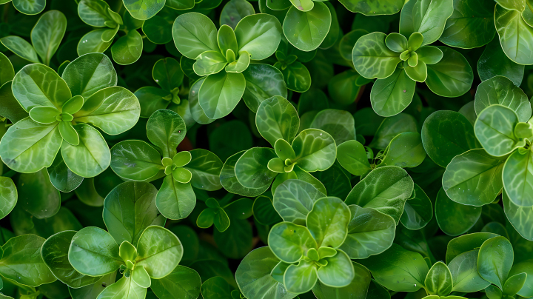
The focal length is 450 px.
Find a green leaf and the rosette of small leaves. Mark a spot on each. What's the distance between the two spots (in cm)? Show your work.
Green leaf: at (383, 191), depth ~ 14.9 cm
Rosette of small leaves: at (167, 163), depth ~ 15.4 cm
Offset in the image plane ~ 7.3 cm
Depth offset = 15.4 - 14.9 = 0.5 cm
Distance = sqrt(offset in the image plane**2 + depth offset**2) = sqrt(7.3**2 + 0.5**2) = 7.3 cm
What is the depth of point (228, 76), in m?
0.154
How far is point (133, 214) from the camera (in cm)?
15.4
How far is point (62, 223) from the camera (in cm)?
16.8
